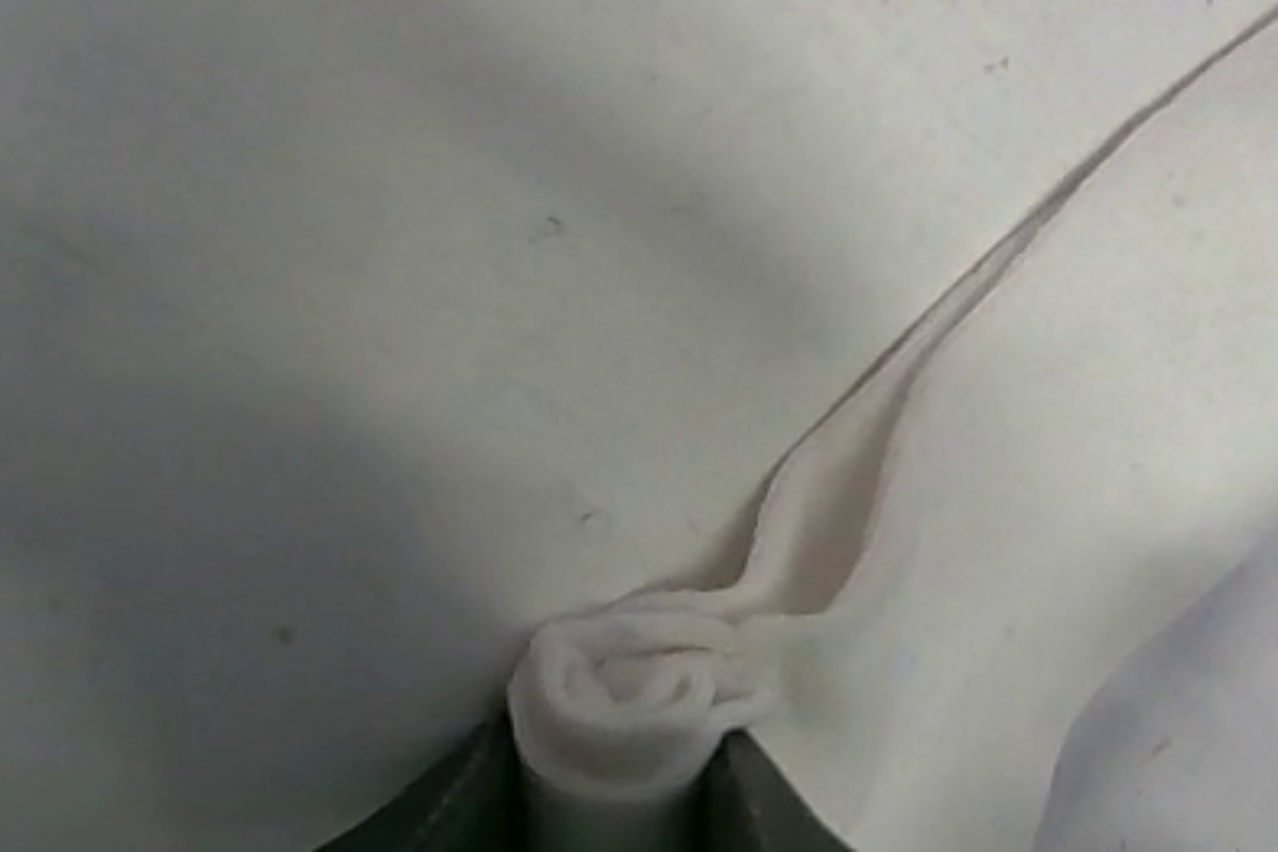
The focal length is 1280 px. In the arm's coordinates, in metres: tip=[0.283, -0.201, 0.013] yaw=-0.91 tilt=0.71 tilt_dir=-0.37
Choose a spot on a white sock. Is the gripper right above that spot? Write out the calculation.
White sock: pixel (1094, 427)
Spot straight below the gripper: (601, 748)
Offset right in the image ~ 0.089 m
Offset up in the image ~ 0.017 m
Image right, in the arm's axes = (cos(yaw), sin(yaw)) = (cos(-0.91), sin(-0.91)) = (0.614, -0.790)
Image up, in the arm's axes = (-sin(yaw), cos(yaw)) = (0.790, 0.614)
Move = offset right * image right + offset up * image up = 0.089 * (0.614, -0.790) + 0.017 * (0.790, 0.614) = (0.068, -0.060) m
Goal = tip + move = (0.283, -0.201) + (0.068, -0.060) = (0.351, -0.261) m
Length of the move = sqrt(0.068**2 + (-0.060)**2) = 0.091 m
Lined up (within 0.02 m)? 0.091 >= 0.02, so no
